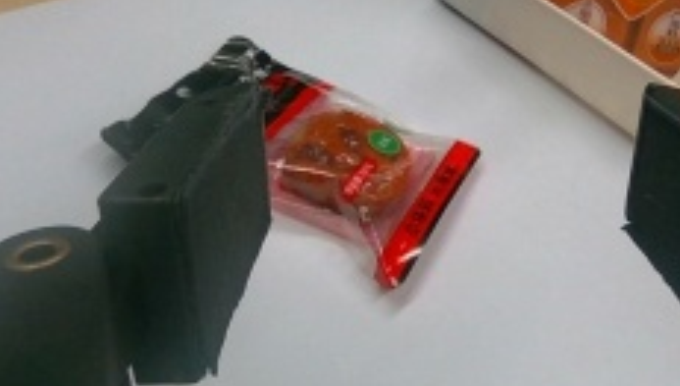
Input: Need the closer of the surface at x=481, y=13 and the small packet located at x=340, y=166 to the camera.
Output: small packet located at x=340, y=166
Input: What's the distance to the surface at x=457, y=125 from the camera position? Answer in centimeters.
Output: 36.3
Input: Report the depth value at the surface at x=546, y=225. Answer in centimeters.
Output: 31.9
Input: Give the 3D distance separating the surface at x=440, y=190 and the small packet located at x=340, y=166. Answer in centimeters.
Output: 5.1
